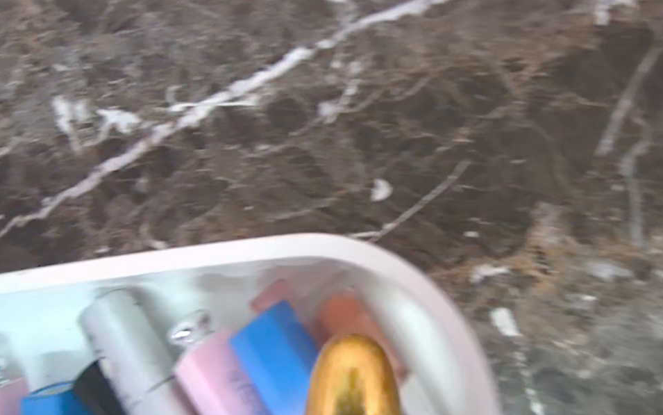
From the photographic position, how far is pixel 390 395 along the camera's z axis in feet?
0.256

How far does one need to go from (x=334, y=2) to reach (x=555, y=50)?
3.55 inches

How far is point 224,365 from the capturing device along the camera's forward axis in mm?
166

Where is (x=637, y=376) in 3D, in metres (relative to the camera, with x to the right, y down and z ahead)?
(0.114, 0.059, 0.170)

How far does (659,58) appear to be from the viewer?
0.560ft

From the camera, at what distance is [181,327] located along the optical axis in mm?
173

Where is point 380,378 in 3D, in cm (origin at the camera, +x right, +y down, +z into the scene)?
(0.8, 2.6, 7.7)

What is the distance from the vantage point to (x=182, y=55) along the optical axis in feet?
0.689

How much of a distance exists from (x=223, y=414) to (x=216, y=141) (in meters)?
0.103

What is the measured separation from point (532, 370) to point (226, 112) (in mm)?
159

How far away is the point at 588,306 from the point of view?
0.571 feet

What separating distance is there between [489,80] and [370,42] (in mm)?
50

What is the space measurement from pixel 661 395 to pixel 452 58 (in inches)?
5.61

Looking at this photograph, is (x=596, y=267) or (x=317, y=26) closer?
(x=596, y=267)

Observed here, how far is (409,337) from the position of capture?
0.590 feet

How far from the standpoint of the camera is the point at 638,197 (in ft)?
0.562

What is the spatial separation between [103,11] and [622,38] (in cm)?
22.1

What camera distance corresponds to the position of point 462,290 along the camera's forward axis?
18.3 centimetres

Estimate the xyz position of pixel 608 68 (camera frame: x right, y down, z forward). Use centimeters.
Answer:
(10.6, -4.9, 17.4)

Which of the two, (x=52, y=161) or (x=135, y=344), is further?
(x=52, y=161)

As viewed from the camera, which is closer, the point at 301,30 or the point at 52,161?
the point at 301,30
